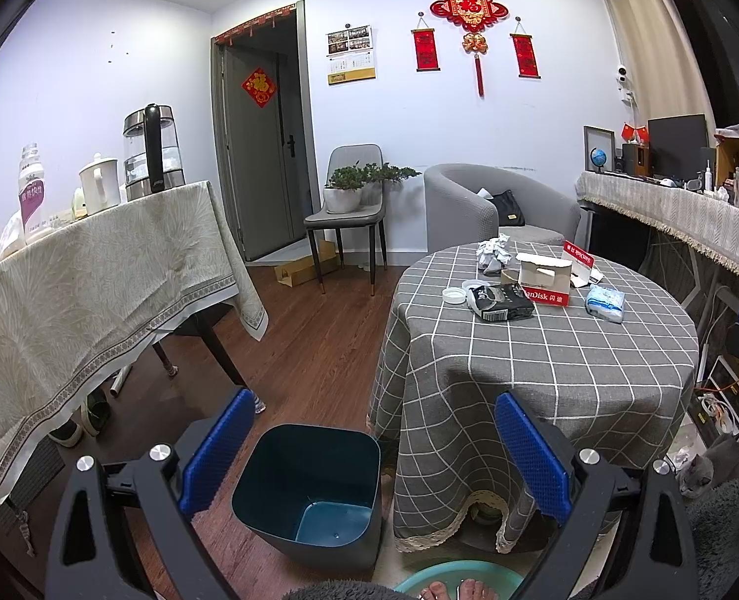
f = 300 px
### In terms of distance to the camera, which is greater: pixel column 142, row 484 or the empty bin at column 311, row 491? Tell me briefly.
The empty bin at column 311, row 491 is further away.

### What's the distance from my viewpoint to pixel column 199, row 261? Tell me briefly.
I'd say 60.0cm.

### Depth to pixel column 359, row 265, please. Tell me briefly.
About 211.3cm from the camera.

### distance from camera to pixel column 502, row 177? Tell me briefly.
150.9cm, roughly.

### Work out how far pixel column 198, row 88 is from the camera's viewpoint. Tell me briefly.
Estimated at 164.6cm.

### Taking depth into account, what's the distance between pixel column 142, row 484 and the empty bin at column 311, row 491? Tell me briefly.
Around 68.5cm.

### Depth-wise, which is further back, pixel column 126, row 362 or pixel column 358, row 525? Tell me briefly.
Farther: pixel column 358, row 525

